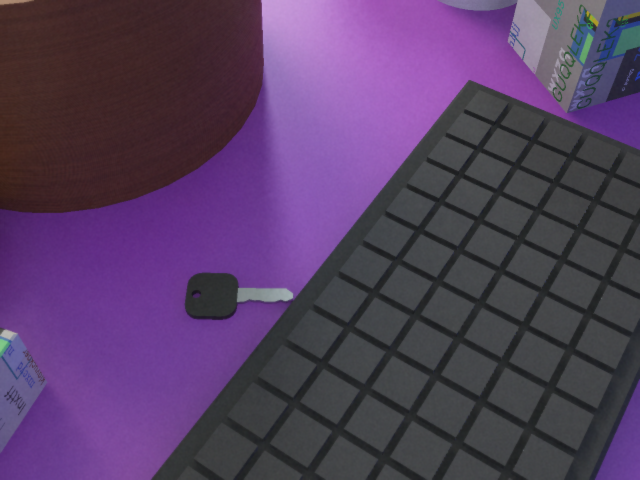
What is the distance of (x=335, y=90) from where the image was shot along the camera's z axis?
40.7 centimetres

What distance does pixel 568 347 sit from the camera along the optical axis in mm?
300

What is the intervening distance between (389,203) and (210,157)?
3.70 inches

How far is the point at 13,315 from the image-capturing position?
32.4 centimetres

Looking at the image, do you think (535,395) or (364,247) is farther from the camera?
(364,247)

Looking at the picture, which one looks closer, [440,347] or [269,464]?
[269,464]

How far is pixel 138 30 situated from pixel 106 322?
11.9cm

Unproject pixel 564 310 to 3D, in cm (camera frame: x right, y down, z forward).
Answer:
(9.7, 2.8, 30.6)

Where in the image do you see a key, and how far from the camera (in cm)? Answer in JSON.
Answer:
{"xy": [225, 296], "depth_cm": 32.6}

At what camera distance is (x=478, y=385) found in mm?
286

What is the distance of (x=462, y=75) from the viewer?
41.4 centimetres

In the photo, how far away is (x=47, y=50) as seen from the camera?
283 millimetres

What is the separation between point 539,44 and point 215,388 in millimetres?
243

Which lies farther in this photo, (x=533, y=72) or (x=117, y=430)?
(x=533, y=72)

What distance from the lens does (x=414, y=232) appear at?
0.33 metres

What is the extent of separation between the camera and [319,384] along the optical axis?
0.940ft

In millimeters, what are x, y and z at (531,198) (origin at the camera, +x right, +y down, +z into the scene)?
(93, -18, 341)
